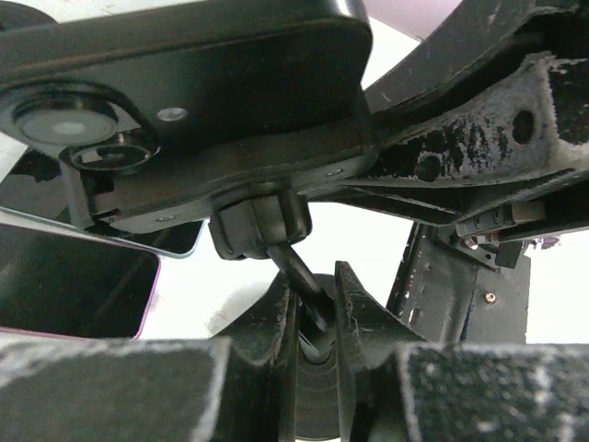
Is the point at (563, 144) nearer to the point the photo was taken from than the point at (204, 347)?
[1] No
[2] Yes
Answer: [1] No
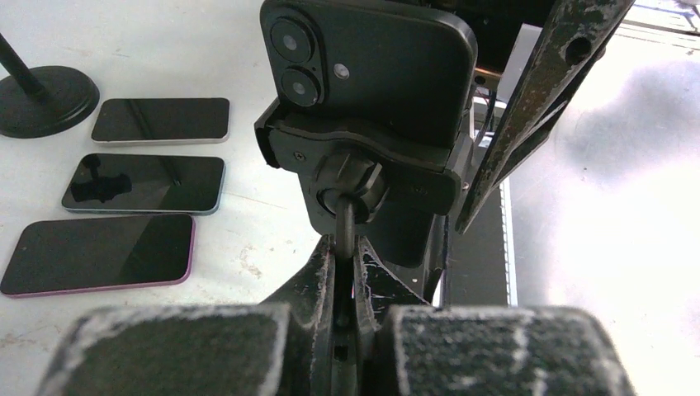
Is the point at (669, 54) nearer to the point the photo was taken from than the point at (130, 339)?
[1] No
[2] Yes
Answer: [1] No
